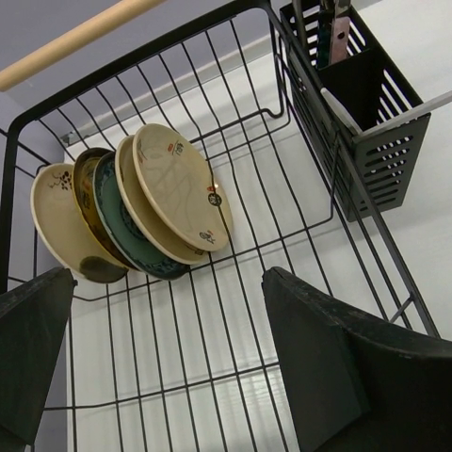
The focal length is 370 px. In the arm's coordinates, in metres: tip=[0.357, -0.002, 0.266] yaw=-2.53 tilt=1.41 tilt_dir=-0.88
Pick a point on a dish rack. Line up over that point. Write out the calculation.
Dish rack: pixel (173, 371)
Spot straight below the gripper: (284, 361)
Offset right in the image ≈ -0.116 m
Offset up in the image ≈ -0.002 m
Image right, in the arm's axes = (cos(yaw), sin(yaw)) = (cos(-2.53), sin(-2.53)) = (-0.819, -0.574)
Image up, in the arm's axes = (-sin(yaw), cos(yaw)) = (0.574, -0.819)
Move = offset right * image right + offset up * image up = -0.116 * (-0.819, -0.574) + (-0.002) * (0.574, -0.819) = (0.094, 0.068) m
Target = tip + move = (0.357, -0.002) + (0.094, 0.068) = (0.451, 0.066) m
Length of the move = sqrt(0.094^2 + 0.068^2) = 0.116 m
Lined up already (within 0.02 m)? 0.116 >= 0.02, so no
